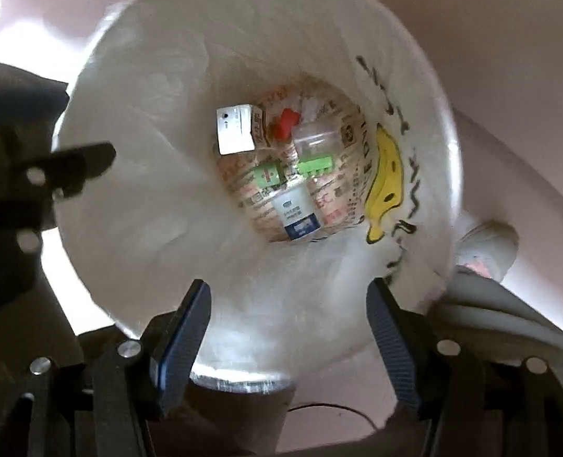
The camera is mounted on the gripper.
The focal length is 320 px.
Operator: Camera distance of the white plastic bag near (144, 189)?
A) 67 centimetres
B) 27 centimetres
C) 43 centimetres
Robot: B
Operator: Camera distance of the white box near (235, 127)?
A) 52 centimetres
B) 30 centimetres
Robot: B
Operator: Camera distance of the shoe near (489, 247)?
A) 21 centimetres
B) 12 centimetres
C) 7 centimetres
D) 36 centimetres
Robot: D
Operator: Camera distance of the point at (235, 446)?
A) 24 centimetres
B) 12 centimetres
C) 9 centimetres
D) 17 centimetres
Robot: A
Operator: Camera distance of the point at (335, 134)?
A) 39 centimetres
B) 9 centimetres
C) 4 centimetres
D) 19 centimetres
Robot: A
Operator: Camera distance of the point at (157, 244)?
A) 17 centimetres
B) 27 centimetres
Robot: B
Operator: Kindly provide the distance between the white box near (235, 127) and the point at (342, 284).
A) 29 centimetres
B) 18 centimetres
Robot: B
